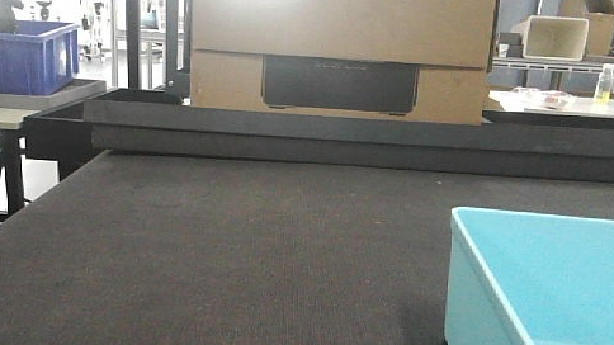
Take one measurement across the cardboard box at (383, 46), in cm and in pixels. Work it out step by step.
Actual size ≈ 46.6 cm
Opposite edges: (195, 35), (491, 53)
Apparent size = √((491 − 195)² + (53 − 35)²) = 297 px
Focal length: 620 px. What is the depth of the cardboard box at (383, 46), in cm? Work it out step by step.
Depth = focal length × actual size / apparent size = 620 × 46.6 / 297 = 97.3 cm
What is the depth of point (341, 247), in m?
0.655
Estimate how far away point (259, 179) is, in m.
0.890
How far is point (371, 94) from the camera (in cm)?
100.3
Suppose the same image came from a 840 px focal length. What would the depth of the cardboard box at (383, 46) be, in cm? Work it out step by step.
Depth = focal length × actual size / apparent size = 840 × 46.6 / 297 = 131.8 cm
